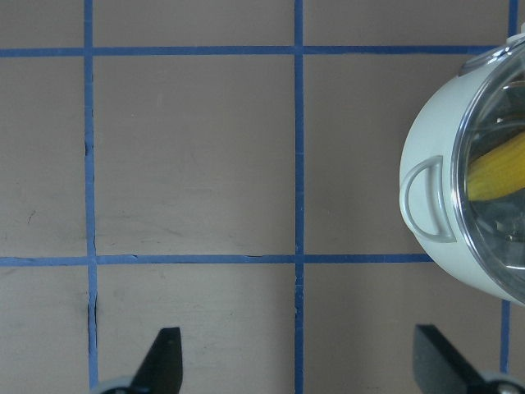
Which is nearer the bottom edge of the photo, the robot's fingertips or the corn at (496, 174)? The robot's fingertips are nearer the bottom of the photo than the corn at (496, 174).
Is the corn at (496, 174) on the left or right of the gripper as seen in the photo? Going by the photo, right.
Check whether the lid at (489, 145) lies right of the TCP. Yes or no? Yes.
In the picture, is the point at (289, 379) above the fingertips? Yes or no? No.
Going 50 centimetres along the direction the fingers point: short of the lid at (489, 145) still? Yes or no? No.
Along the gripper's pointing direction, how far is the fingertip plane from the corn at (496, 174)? Approx. 0.194 metres.
